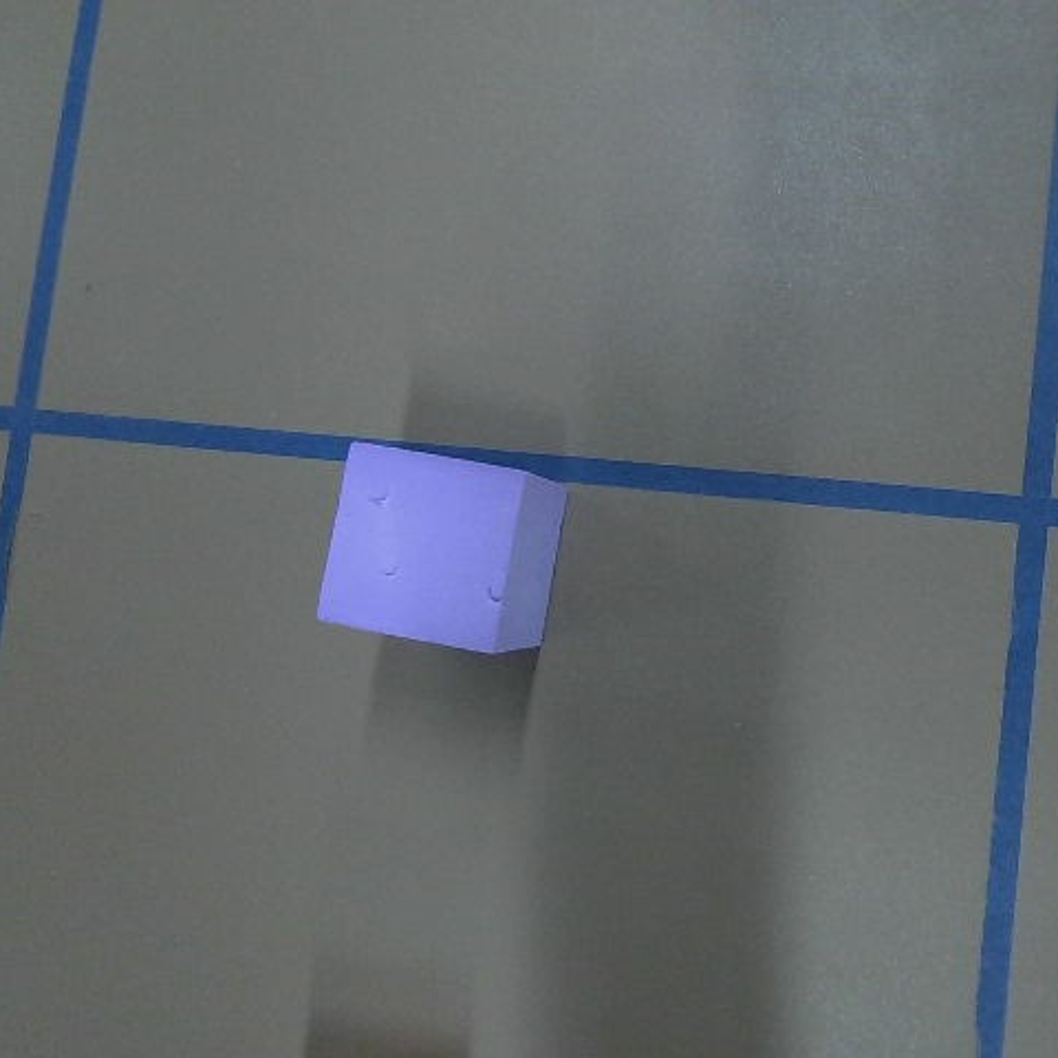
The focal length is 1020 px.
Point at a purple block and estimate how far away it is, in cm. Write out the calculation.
Position in the image: (444, 541)
Edges: (334, 531), (551, 570)
Size in the image = √((551 - 334)² + (570 - 531)²) = 220 px
Physical size ≈ 7.8 cm
Distance = focal length · physical size / size in the image = 1020 · 7.8 / 220 = 36.2 cm
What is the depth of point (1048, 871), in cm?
35.8
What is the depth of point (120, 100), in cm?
42.5
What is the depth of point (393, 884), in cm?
38.5
